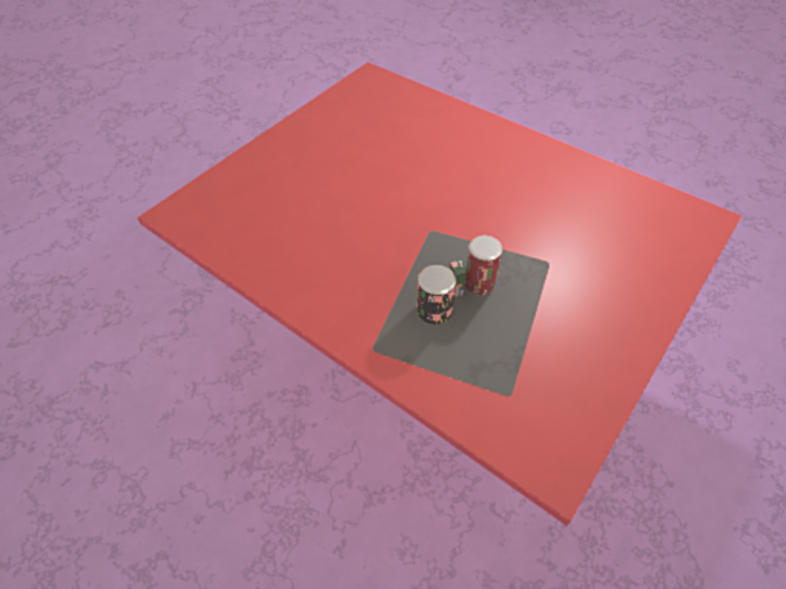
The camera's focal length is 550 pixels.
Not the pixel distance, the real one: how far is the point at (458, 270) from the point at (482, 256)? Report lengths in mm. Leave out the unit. 61
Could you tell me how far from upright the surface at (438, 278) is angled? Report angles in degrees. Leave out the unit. 90
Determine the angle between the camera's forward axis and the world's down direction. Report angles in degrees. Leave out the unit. 37
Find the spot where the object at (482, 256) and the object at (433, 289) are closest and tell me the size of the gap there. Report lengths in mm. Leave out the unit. 52
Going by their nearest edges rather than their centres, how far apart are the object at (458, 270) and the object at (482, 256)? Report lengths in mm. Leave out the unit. 11
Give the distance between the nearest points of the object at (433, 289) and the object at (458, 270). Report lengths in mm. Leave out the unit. 15
